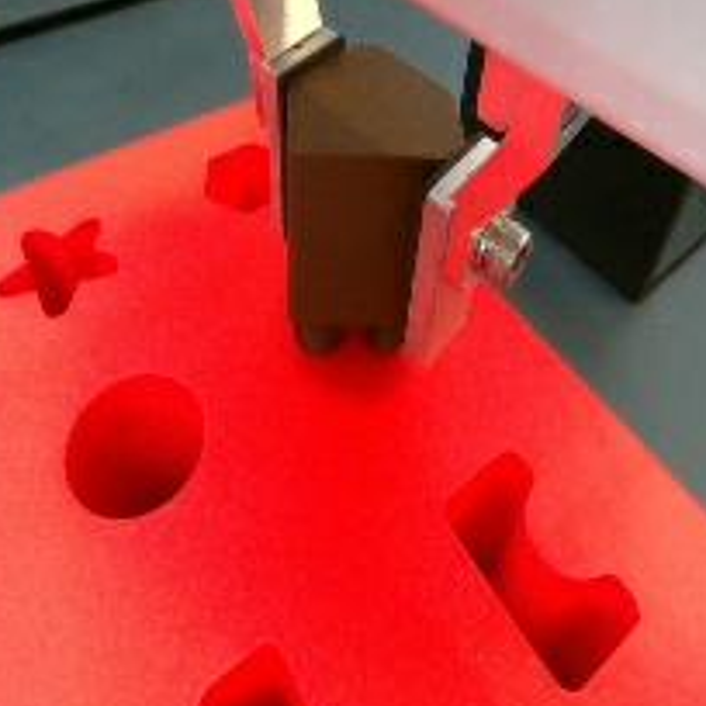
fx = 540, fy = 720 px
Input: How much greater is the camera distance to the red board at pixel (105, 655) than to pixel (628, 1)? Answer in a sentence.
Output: Behind pixel (628, 1), at a greater camera distance, sits the red board at pixel (105, 655), by 1.7 inches.
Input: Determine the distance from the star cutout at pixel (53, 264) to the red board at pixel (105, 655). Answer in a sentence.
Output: Measured in 3D, the distance from the star cutout at pixel (53, 264) to the red board at pixel (105, 655) is 4.5 inches.
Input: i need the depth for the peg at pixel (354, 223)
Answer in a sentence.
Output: The peg at pixel (354, 223) has a depth from the camera of 4.8 inches.
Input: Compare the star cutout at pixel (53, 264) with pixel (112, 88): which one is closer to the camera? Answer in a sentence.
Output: Checking the star cutout at pixel (53, 264) against pixel (112, 88), the one with less depth is the star cutout at pixel (53, 264).
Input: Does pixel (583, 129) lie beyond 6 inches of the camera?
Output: yes
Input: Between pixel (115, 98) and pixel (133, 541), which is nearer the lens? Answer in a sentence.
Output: Of pixel (133, 541) and pixel (115, 98), the shallower in depth is pixel (133, 541).
